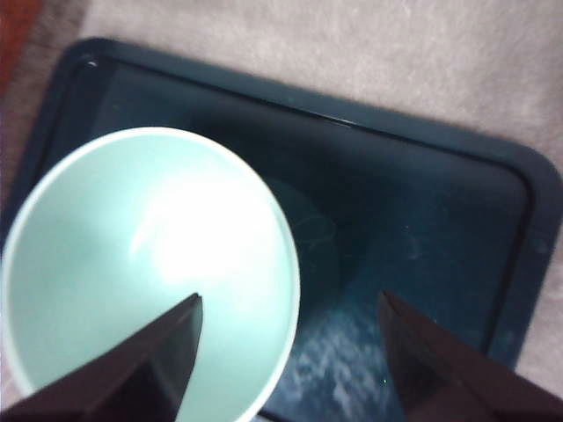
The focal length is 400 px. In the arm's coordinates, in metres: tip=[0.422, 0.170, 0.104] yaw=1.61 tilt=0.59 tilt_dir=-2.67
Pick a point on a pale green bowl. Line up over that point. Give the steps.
Pale green bowl: at (151, 217)
Spot straight below the gripper: (299, 303)
Gap right in the picture ≈ -0.085 m
Gap up in the picture ≈ 0.036 m
Picture right, in the arm's axes = (cos(yaw), sin(yaw)) = (cos(1.61), sin(1.61)) = (-0.039, 0.999)
Picture up, in the arm's axes = (-sin(yaw), cos(yaw)) = (-0.999, -0.039)
Move = gap right × picture right + gap up × picture up = -0.085 × (-0.039, 0.999) + 0.036 × (-0.999, -0.039) = (-0.033, -0.086) m
Target = tip + move = (0.422, 0.170) + (-0.033, -0.086) = (0.389, 0.084) m
Length of the move = √((-0.033)² + (-0.086)²) = 0.092 m
Already lined up (within 0.02 m)? 0.092 ≥ 0.02, so no
